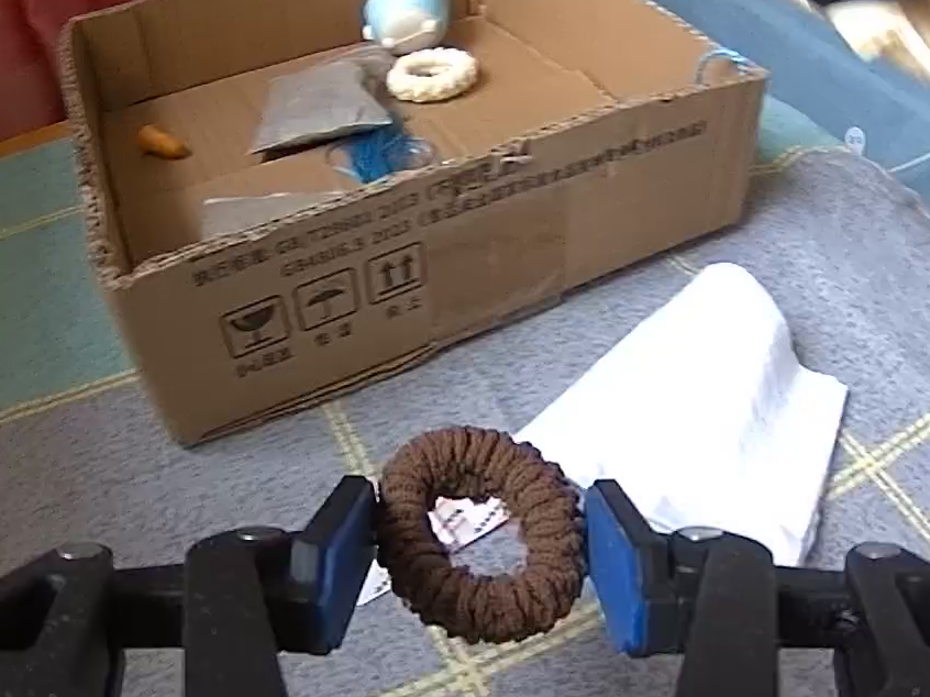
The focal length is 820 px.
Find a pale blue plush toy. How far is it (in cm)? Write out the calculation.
Position in the image: (409, 6)
Edges: (361, 23), (450, 0)
Size in the image = √((450 - 361)² + (23 - 0)²) = 92 px
True size ≈ 5.1 cm
Depth = focal length × true size / size in the image = 820 × 5.1 / 92 = 45.5 cm
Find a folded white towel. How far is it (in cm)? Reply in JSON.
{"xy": [710, 421], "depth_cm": 25.5}
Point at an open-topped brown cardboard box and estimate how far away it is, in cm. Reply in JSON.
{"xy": [403, 179], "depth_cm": 24.6}
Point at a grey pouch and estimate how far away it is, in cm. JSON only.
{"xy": [316, 108], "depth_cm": 37.0}
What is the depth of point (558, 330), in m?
0.310
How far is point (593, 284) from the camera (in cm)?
33.3
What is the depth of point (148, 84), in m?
0.422
